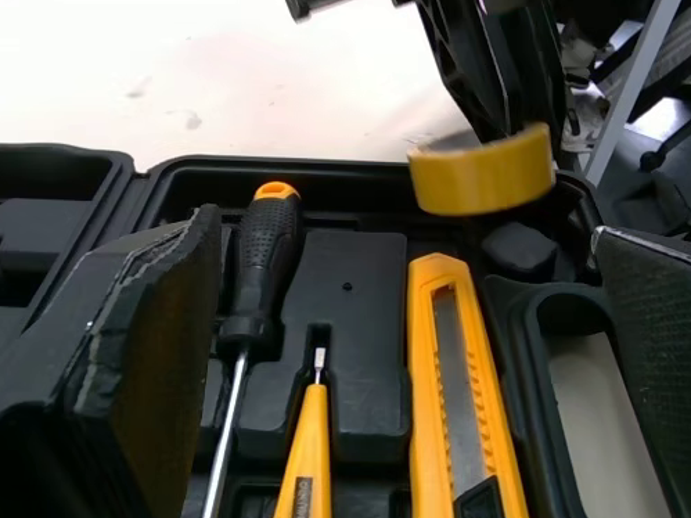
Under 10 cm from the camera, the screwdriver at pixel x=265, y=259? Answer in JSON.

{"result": false}

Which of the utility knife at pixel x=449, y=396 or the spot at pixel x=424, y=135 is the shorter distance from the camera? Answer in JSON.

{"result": "utility knife at pixel x=449, y=396"}

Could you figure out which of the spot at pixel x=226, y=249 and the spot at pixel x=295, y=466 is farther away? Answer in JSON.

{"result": "spot at pixel x=226, y=249"}

